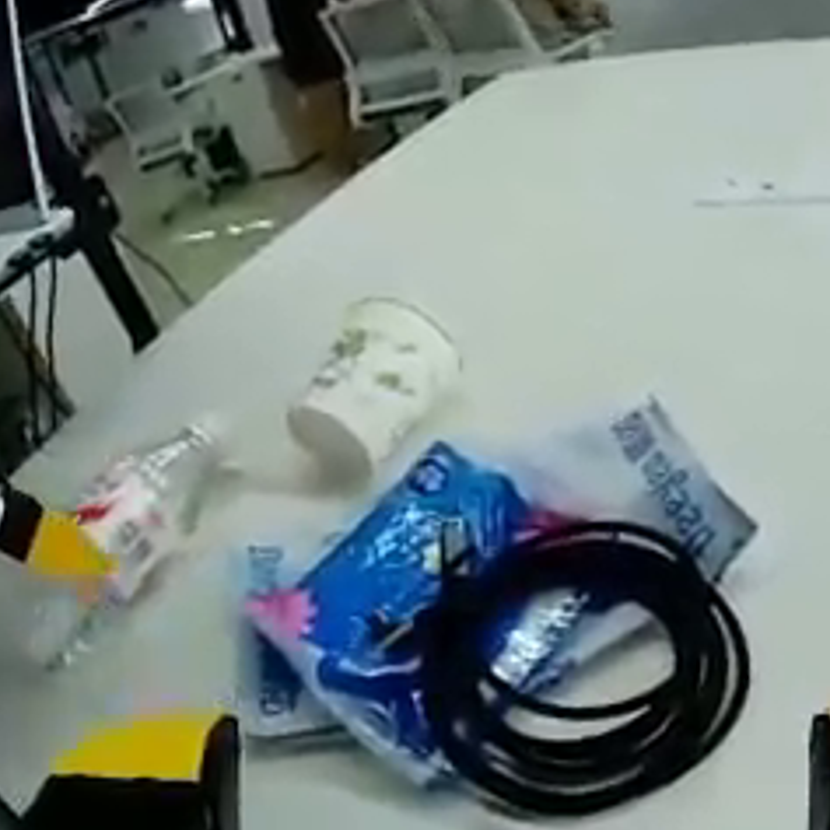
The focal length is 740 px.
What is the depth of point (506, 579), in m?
0.27
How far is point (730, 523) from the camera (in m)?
0.27
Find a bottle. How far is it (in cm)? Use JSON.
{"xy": [138, 509], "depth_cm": 34.3}
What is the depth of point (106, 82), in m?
4.41
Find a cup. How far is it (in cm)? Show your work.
Pixel: (393, 362)
Edge pixels: (308, 449), (427, 320)
Apparent span = sqrt((427 - 308)^2 + (449 - 320)^2) = 176 px
Real span: about 9.5 cm
Depth = focal length * real span / apparent span = 740 * 9.5 / 176 = 39.9 cm
